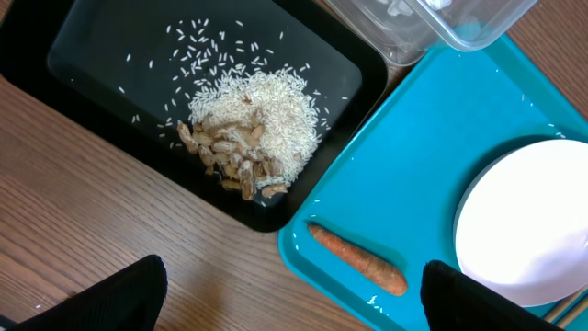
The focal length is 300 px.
- Which way should the white bowl seen at (521, 216) slide to get farther from the centre of the photo, left or right?
- right
- What sign is the white bowl seen at (521, 216)'s horizontal offset from centre if leftward counts as positive, negative or positive?
- negative
- If the gripper moved a little to the left in this view, would it get closer to the carrot?
- no
